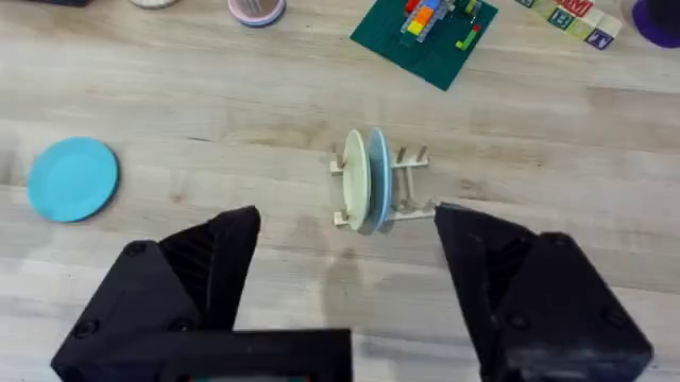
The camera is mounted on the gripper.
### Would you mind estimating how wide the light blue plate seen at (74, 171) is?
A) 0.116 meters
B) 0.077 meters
A

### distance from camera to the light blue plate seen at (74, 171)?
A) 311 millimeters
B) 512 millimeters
B

